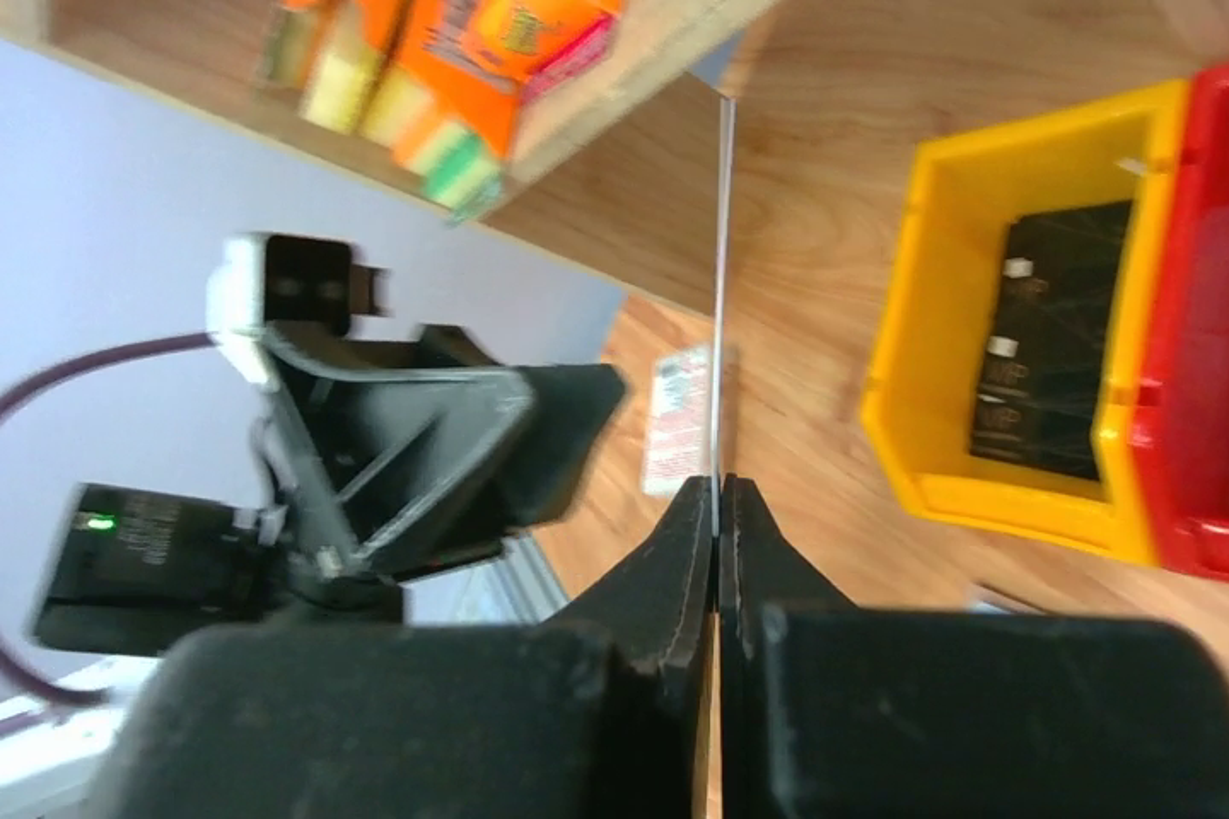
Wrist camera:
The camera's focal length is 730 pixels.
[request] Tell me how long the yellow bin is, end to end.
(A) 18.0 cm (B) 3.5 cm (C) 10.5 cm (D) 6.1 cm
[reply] A
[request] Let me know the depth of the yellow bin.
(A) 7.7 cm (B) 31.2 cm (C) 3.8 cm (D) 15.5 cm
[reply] B
